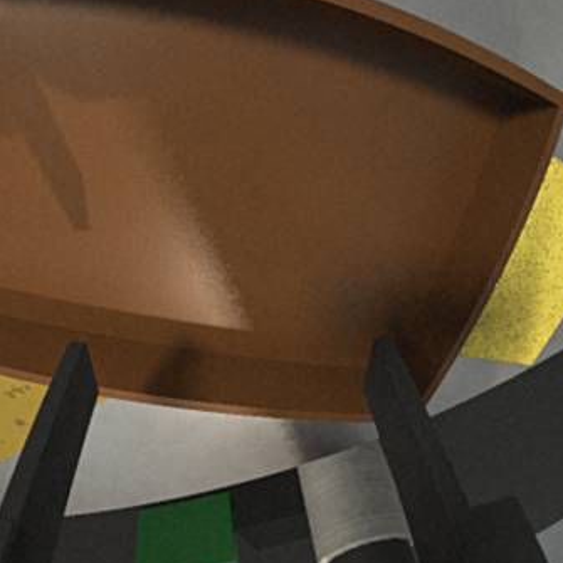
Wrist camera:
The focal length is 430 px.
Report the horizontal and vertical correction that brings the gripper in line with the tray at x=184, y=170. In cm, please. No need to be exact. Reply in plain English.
Needs 2 cm to the left and 4 cm up to point at the tray.
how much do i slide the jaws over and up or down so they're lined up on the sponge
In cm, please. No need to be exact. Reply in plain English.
That's 15 cm to the right and 1 cm up.
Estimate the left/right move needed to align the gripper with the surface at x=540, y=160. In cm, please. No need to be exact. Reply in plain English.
11 cm to the right, approximately.
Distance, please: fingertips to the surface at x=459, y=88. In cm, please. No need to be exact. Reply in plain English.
Around 14 cm to the surface at x=459, y=88.
